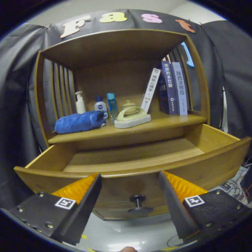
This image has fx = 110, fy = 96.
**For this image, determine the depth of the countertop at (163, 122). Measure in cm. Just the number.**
33.9

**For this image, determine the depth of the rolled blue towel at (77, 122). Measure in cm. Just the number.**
34.9

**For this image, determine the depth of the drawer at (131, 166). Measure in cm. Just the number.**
31.6

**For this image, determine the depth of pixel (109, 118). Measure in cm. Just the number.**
56.9

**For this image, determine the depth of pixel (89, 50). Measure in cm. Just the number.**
37.0

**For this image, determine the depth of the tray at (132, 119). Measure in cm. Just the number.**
34.4

